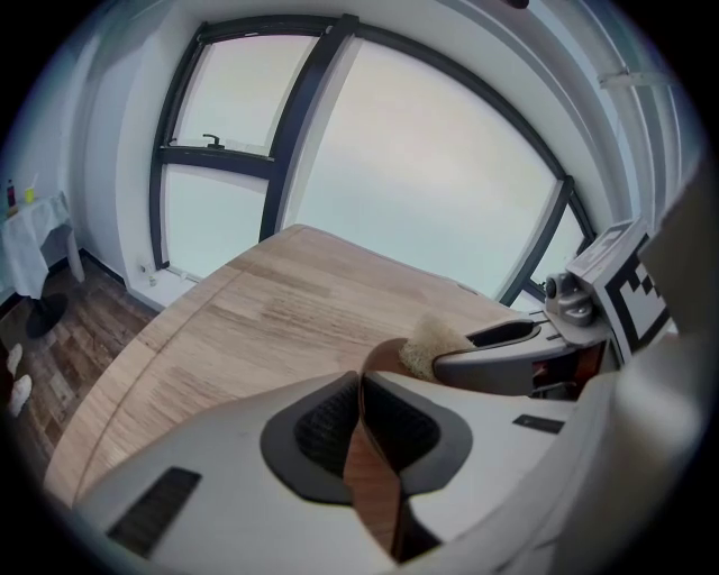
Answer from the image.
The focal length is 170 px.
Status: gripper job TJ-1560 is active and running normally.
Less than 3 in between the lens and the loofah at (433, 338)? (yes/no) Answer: No
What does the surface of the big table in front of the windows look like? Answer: It is a light brown surface with a wood-grain look.
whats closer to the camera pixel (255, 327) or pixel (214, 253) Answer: Pixel (255, 327)
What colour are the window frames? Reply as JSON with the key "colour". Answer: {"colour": "black"}
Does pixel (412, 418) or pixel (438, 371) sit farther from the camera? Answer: Pixel (438, 371)
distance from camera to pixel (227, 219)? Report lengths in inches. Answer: 29.5 in
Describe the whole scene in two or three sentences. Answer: A wide fisheye view shows a gripper's grey and black jaws over a table, with a tan, fuzzy object near another gripper. Behind it are large, dark-framed windows with pale panes and white walls. On the left, a small side table draped with a white cloth stands on the floor.
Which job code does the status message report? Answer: The status message reports job code TJ-1560.
